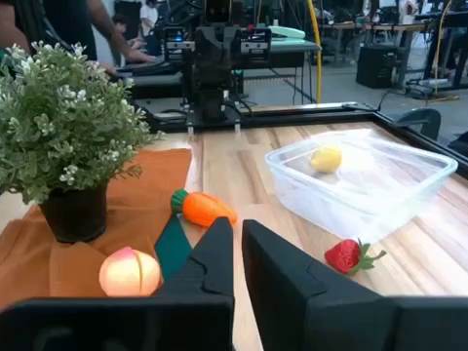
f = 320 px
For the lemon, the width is 4.8 centimeters.
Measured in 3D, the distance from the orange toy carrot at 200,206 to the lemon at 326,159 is 22.7 centimeters.
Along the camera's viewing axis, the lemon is 48.7 centimeters out.
